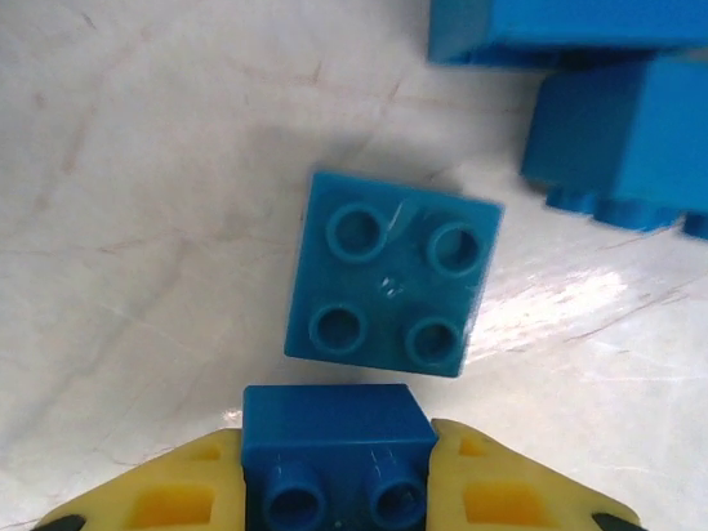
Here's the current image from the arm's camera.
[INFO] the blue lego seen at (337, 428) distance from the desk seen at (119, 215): 5.7 centimetres
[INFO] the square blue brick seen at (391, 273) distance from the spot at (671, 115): 4.5 centimetres
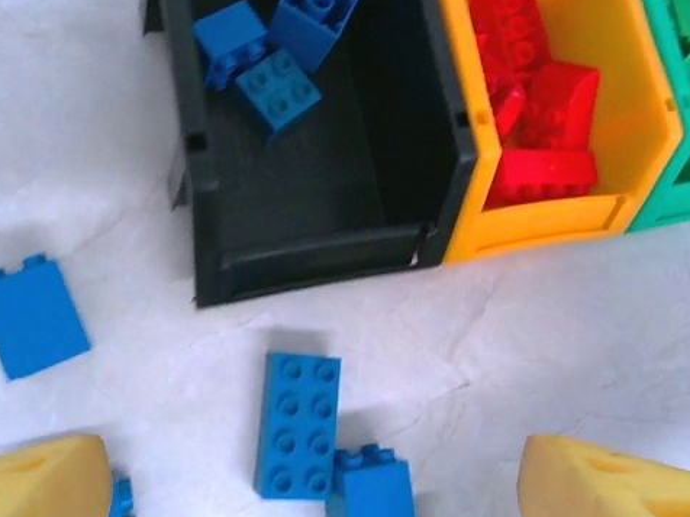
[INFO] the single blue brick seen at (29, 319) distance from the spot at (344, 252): 13.1 centimetres
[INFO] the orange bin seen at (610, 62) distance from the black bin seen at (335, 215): 16.8 centimetres
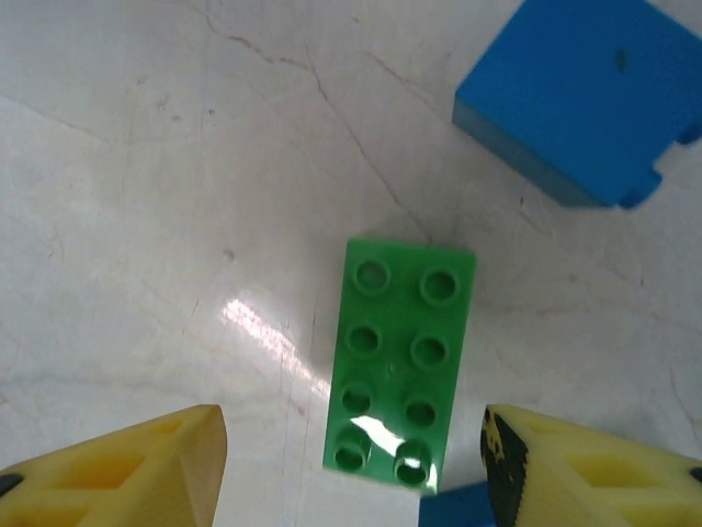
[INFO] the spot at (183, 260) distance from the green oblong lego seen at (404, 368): 7.9 centimetres
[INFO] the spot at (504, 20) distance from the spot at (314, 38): 5.1 centimetres
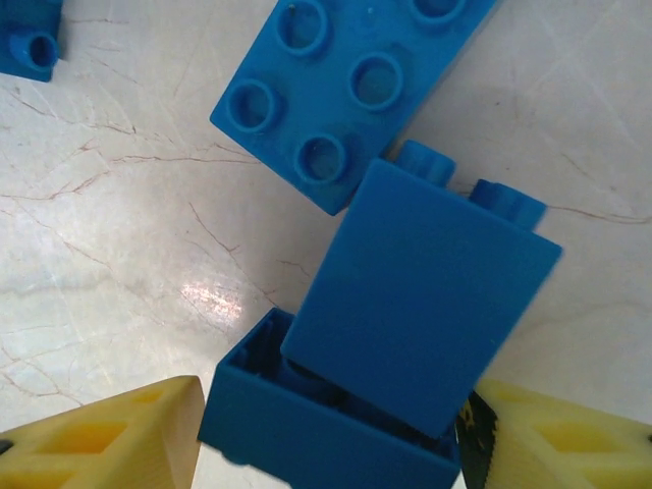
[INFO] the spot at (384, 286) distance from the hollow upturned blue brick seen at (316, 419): 2.8 centimetres
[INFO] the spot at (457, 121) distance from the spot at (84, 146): 9.7 centimetres
